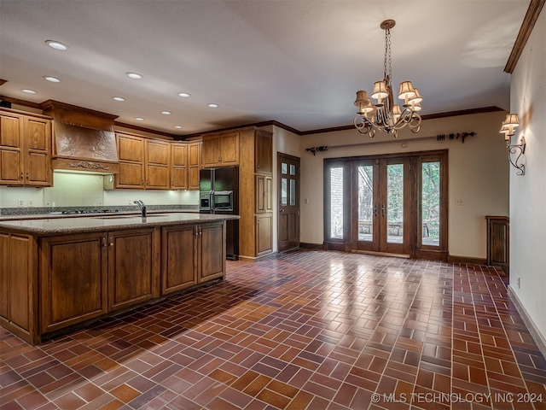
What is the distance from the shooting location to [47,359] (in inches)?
84.2

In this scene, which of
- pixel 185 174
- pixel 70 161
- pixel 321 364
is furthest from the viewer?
pixel 185 174

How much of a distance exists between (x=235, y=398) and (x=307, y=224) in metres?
5.44

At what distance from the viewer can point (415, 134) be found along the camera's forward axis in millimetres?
5699

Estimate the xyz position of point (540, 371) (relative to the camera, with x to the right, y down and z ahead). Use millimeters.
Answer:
(1782, 1111, 1978)

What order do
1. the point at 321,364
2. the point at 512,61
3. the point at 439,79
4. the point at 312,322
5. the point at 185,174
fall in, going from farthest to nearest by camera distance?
the point at 185,174
the point at 439,79
the point at 512,61
the point at 312,322
the point at 321,364

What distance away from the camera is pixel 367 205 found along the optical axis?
6281mm

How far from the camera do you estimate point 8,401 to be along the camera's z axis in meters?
1.69

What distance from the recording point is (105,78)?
3.85 m

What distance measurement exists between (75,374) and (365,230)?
550 cm

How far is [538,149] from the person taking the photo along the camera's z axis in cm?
247

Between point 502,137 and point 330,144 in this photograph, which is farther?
point 330,144

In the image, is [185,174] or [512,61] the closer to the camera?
[512,61]

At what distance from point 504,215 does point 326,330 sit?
431 cm

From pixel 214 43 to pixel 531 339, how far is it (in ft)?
12.7

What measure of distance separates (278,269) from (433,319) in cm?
251

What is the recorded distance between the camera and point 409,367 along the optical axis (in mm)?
2031

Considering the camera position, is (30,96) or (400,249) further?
(400,249)

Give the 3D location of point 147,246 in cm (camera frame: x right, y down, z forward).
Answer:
(-132, 43, 312)

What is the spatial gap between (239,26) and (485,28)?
228 centimetres

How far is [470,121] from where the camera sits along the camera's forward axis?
17.3 feet

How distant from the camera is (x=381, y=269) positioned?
16.0 ft

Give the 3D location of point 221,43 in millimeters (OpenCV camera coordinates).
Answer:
(-520, -1627, 2988)
